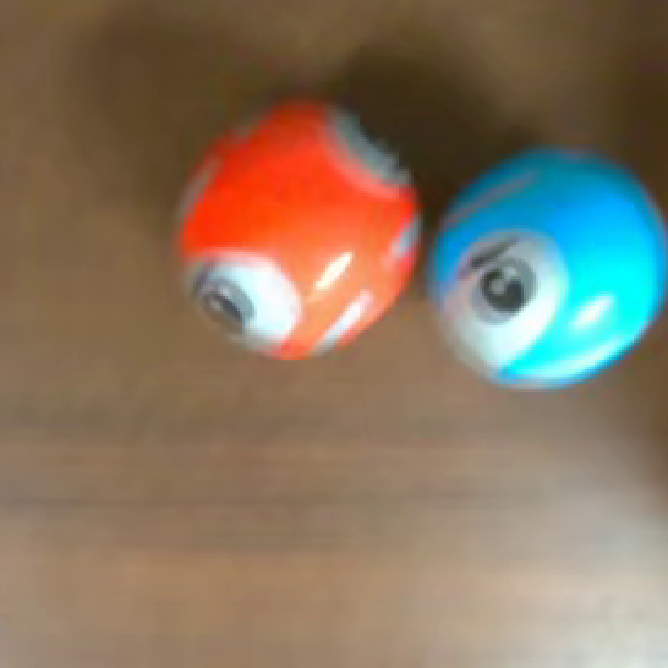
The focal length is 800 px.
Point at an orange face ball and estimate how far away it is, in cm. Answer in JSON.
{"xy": [297, 245], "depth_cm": 17.8}
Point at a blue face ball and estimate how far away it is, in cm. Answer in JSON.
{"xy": [551, 243], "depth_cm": 18.6}
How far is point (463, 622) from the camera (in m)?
0.258
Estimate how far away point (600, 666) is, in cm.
26.7
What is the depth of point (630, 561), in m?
0.263
